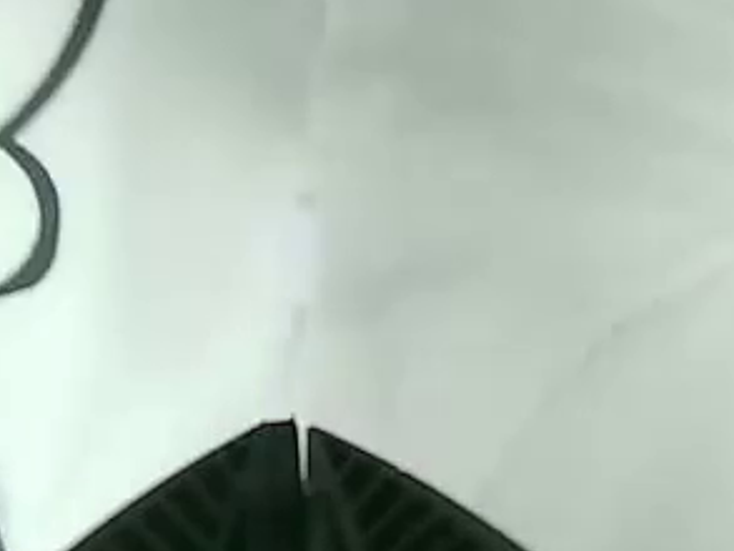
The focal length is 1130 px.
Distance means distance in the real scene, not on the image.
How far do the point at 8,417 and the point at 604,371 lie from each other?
100mm

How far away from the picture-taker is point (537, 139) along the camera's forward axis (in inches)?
6.93

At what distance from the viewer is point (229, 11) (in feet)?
0.558

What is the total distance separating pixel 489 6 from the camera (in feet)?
0.557

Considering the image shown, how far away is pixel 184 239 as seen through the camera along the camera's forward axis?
0.182 meters

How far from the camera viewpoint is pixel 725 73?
0.566 ft

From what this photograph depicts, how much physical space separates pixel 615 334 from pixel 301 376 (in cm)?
5.2

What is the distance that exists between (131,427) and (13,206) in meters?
0.042

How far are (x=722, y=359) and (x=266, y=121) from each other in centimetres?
8.5

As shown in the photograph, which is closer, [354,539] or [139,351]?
[354,539]

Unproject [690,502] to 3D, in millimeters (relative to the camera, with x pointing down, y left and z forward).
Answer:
(39, -56, 197)

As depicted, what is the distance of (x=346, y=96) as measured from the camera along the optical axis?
0.571ft

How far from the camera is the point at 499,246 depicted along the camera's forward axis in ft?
0.596

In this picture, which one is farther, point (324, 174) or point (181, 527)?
point (324, 174)

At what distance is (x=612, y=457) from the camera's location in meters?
0.189

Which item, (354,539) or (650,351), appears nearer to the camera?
(354,539)

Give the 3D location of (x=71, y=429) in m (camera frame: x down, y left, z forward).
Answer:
(0.026, 0.050, 0.192)

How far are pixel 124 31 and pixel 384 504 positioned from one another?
0.295ft

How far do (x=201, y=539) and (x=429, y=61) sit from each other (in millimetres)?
89

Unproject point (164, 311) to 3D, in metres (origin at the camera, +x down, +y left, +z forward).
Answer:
(0.006, 0.033, 0.186)

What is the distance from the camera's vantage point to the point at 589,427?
7.34 inches
